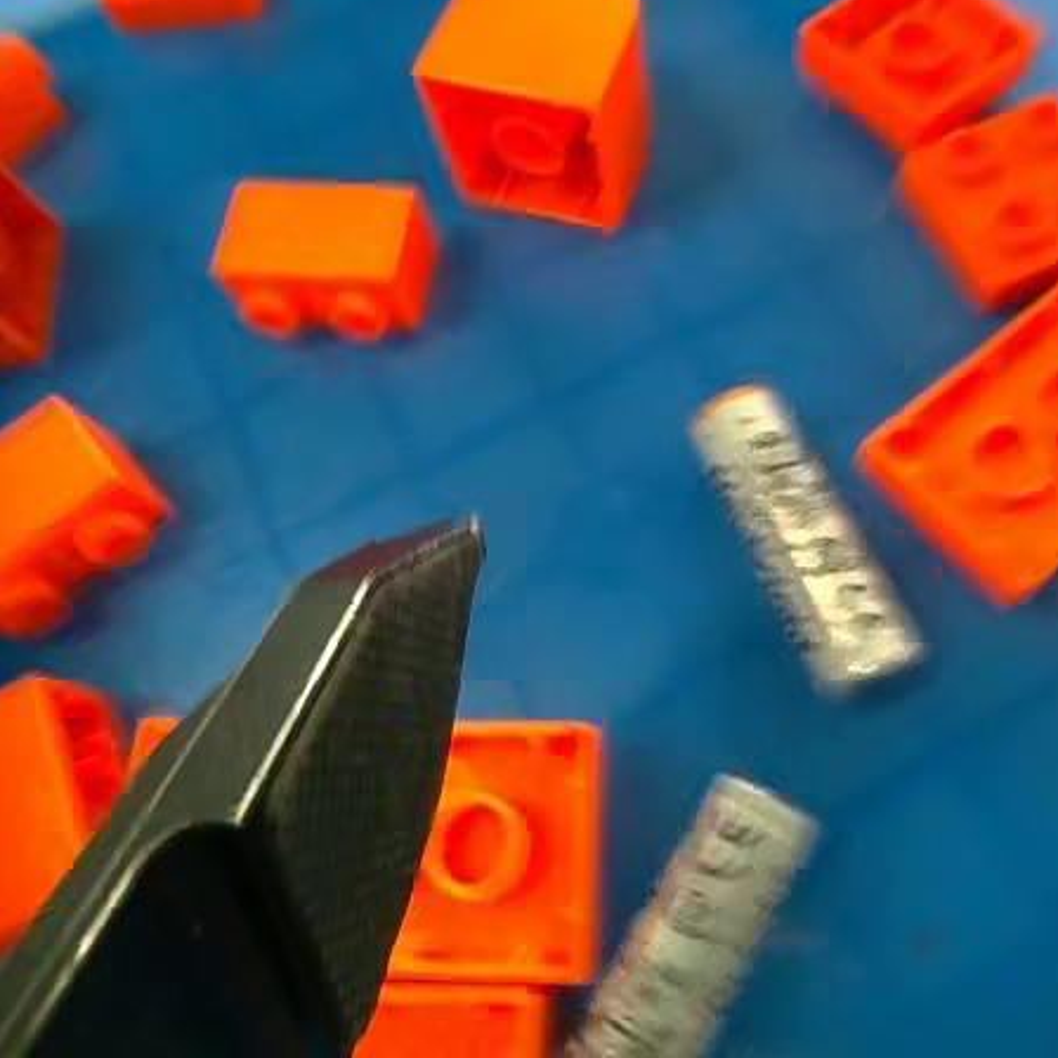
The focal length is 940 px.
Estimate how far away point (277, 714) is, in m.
0.064
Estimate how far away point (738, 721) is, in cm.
13.4
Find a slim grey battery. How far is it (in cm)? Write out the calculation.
Pixel: (681, 964)
Edges: (643, 912), (748, 966)
Size in the image = sqrt((748 - 643)^2 + (966 - 912)^2) = 118 px
Real size ≈ 1.4 cm
Depth = focal length * real size / size in the image = 940 * 1.4 / 118 = 11.2 cm
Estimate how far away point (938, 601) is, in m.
0.139
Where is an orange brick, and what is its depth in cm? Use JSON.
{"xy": [46, 508], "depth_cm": 13.4}
